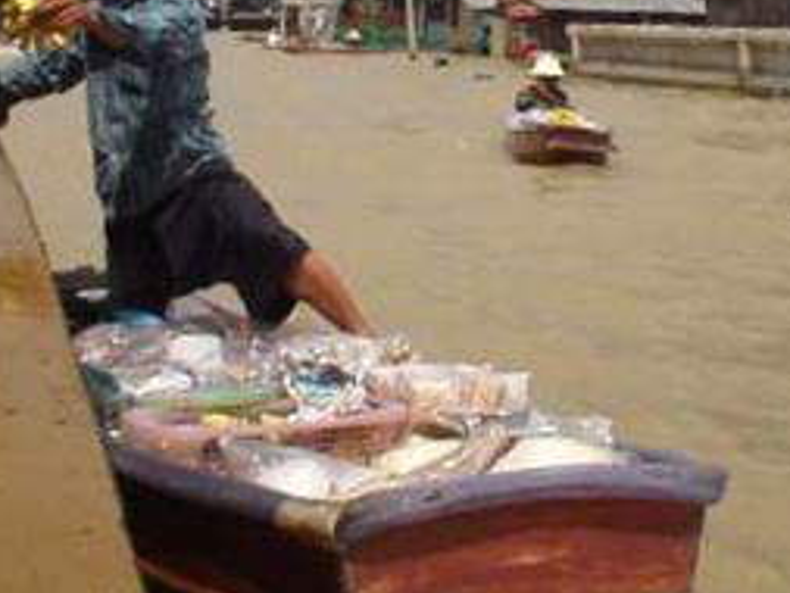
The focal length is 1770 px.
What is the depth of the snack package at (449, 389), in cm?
386.9
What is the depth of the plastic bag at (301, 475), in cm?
347.5
